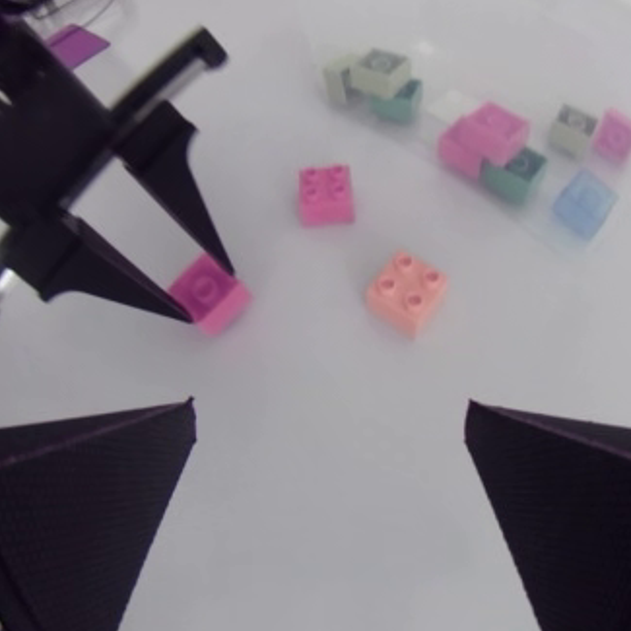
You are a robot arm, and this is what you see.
Measure the width of the pink duplo brick at [208, 292] from the image.
The physical width of the pink duplo brick at [208, 292] comes out to 37 mm.
